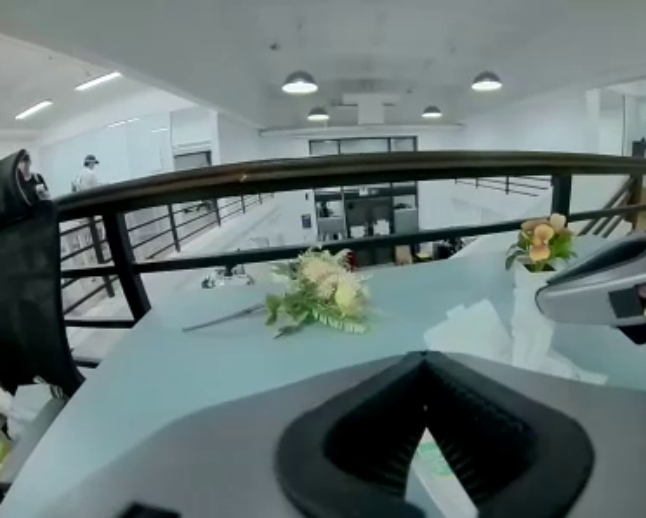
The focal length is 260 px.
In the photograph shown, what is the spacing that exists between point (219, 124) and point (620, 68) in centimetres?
662.1

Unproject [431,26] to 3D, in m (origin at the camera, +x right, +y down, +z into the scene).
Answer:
(1.422, -3.674, 2.928)

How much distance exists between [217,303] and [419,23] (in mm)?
4651

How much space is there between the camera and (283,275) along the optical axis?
0.457 meters

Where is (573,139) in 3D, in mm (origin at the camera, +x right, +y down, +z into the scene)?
(3778, -1825, 2525)

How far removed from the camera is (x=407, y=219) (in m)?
7.474

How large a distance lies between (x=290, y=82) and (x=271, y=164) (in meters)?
3.497

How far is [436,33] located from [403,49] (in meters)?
0.729

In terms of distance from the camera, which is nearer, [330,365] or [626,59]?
[330,365]

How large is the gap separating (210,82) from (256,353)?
448.3cm

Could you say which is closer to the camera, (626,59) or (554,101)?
(626,59)

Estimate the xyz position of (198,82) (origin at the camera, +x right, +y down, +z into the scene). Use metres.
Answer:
(-1.924, -2.343, 3.324)

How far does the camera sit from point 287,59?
4206 mm

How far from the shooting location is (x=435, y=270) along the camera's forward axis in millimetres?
533

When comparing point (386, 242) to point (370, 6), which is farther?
point (370, 6)

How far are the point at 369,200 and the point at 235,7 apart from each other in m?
5.724

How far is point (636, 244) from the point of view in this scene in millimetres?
94

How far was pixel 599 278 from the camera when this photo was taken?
9.8cm

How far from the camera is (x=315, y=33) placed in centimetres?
342.3

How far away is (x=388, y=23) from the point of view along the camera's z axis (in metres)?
3.035

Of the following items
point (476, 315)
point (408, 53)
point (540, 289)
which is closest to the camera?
point (540, 289)

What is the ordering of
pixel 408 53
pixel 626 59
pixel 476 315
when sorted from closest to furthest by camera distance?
pixel 476 315 → pixel 626 59 → pixel 408 53

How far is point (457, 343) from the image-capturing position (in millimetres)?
220
